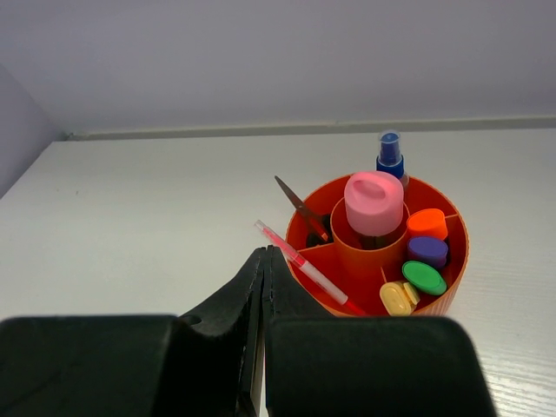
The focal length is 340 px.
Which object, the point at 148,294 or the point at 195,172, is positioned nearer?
the point at 148,294

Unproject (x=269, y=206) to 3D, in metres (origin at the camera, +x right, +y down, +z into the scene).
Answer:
(-0.013, -0.006, 0.462)

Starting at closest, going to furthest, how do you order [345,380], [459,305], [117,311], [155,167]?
[345,380] → [459,305] → [117,311] → [155,167]

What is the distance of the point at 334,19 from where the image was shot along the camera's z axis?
1.443ft

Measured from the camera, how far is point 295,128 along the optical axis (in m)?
0.584

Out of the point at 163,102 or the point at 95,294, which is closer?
the point at 95,294

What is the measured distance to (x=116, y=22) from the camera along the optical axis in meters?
0.519

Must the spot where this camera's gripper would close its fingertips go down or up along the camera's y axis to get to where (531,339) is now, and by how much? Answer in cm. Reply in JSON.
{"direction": "down", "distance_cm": 9.1}

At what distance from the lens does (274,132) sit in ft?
1.942

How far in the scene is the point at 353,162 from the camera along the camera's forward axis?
476 mm

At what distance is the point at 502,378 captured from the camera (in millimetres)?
279

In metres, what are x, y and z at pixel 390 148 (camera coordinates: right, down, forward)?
(0.085, -0.048, 0.262)

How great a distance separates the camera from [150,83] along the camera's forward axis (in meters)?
0.601

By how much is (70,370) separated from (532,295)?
38.1 centimetres

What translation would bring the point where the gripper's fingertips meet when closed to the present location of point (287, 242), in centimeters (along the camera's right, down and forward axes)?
(1.2, 0.9, 15.6)

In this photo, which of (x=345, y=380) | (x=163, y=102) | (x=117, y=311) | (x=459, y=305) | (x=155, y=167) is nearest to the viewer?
(x=345, y=380)

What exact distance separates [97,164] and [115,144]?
0.055 m

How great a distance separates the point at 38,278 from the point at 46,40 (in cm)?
40.3

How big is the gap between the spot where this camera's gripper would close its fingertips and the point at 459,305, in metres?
0.256

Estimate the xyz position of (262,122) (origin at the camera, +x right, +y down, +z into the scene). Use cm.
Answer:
(-3.0, -15.5, 60.5)

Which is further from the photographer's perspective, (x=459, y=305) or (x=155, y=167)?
(x=155, y=167)

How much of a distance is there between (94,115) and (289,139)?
0.439 meters

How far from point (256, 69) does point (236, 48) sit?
0.042 meters

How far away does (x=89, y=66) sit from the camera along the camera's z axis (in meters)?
0.604

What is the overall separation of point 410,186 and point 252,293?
257mm

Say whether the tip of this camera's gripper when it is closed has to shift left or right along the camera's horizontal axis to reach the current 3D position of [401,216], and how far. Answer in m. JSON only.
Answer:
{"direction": "right", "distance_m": 0.094}

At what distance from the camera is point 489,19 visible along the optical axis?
397 millimetres
